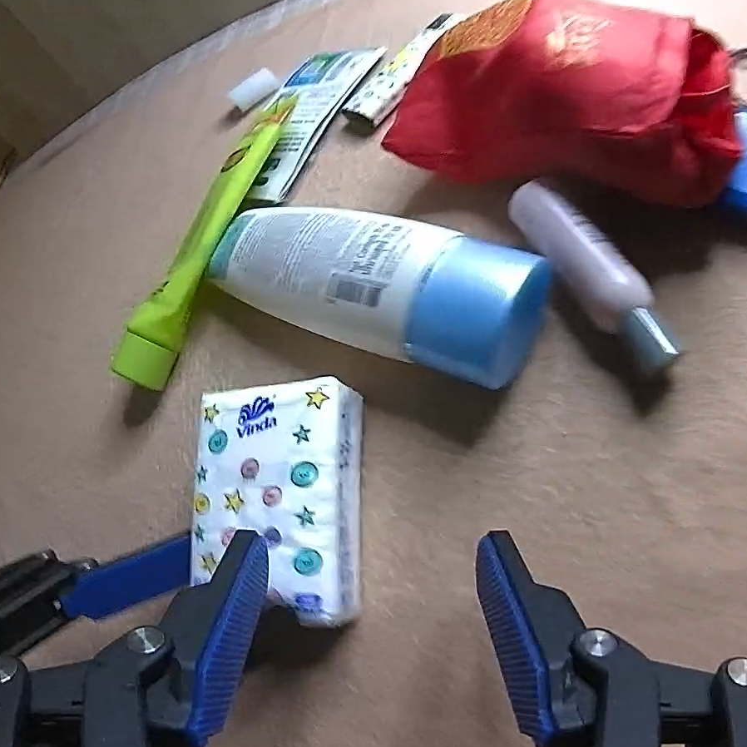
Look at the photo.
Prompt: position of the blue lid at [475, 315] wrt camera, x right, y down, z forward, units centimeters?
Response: (2.8, -2.5, 13.3)

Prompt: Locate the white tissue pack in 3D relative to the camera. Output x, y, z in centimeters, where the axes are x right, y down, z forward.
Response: (-2.6, 1.2, 15.1)

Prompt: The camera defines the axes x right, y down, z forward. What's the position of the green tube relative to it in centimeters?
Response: (-9.1, -3.4, 20.5)

